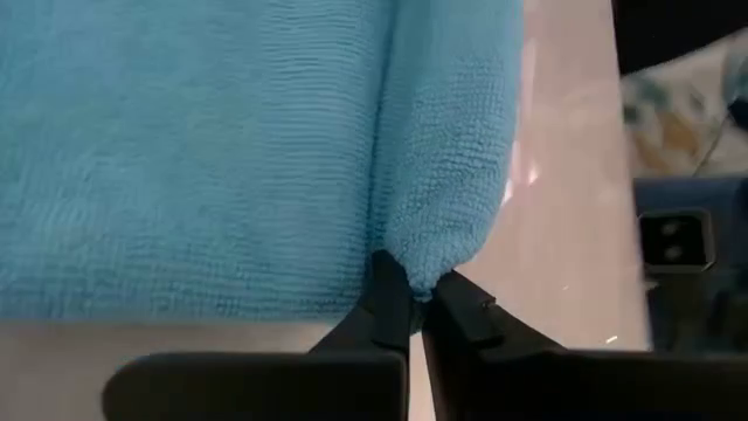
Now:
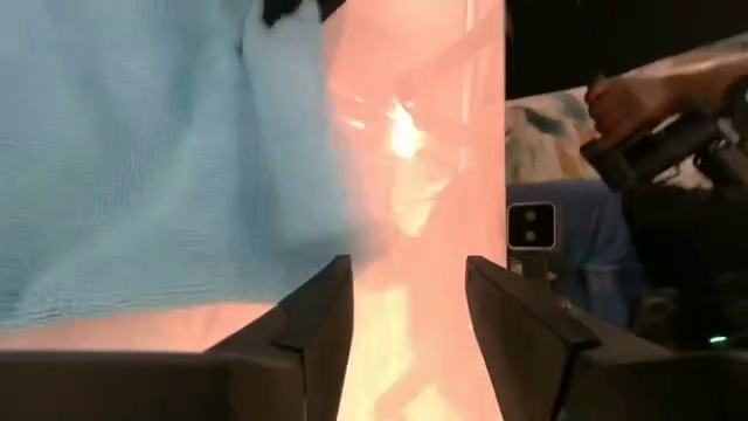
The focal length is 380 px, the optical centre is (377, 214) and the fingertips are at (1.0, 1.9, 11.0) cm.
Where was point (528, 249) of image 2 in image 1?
[669, 269]
